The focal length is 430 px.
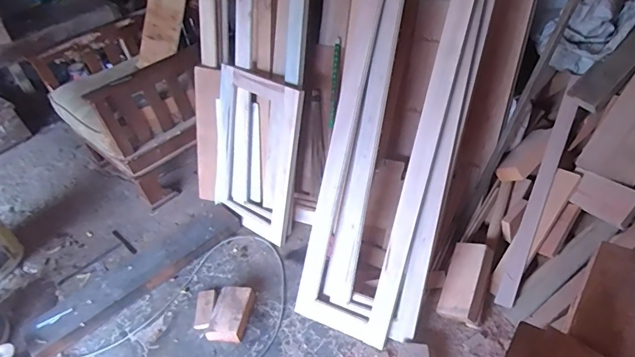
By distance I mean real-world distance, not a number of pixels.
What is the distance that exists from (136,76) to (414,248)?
1.31 m

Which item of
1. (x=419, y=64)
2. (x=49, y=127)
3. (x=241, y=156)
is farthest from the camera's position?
(x=49, y=127)

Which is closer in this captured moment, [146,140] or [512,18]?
[512,18]

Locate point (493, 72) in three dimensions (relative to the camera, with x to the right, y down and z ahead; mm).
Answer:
(636, -382, 1516)

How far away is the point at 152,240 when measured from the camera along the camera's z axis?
1956 mm

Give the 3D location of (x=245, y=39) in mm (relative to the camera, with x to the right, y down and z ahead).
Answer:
(-277, -549, 1775)

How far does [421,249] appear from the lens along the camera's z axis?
133.6 cm

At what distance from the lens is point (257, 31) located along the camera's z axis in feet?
5.71

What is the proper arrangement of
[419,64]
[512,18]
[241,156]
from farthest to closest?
[241,156] → [419,64] → [512,18]

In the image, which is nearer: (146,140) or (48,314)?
(48,314)

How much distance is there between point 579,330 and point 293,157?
1.20m

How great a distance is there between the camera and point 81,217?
2101mm

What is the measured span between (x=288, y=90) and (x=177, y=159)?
0.73m

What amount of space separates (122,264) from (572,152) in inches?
69.69

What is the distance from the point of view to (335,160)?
146.2cm

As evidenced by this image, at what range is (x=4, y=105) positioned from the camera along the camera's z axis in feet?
7.80

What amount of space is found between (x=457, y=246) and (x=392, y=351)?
0.43m

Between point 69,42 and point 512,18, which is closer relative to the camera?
point 512,18

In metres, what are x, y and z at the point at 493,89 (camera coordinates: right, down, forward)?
(0.641, -0.324, 1.525)

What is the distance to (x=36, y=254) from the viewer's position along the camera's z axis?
191.7 centimetres

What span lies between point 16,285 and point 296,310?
114.6 centimetres

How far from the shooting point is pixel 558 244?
139.7cm

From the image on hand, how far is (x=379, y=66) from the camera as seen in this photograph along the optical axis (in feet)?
4.52
